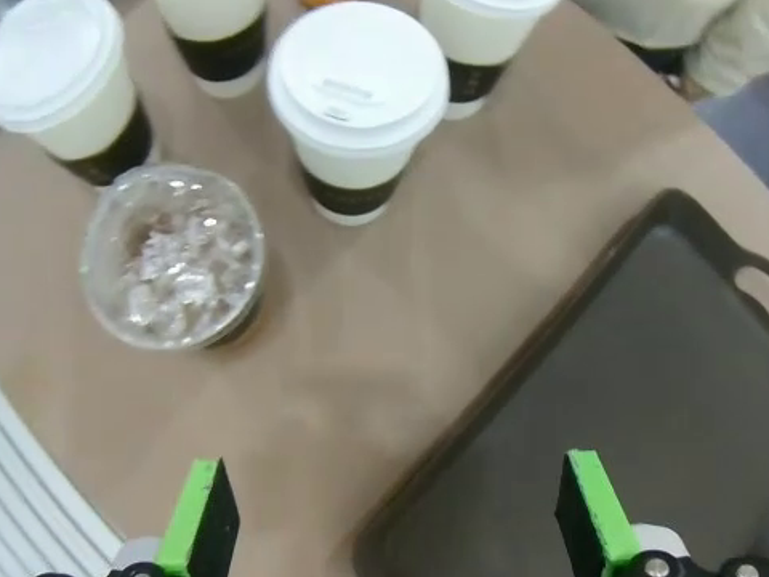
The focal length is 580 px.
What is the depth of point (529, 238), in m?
0.445
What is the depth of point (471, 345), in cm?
41.9
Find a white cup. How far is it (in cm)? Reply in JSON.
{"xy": [358, 79], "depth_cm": 26.1}
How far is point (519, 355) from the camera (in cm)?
42.4
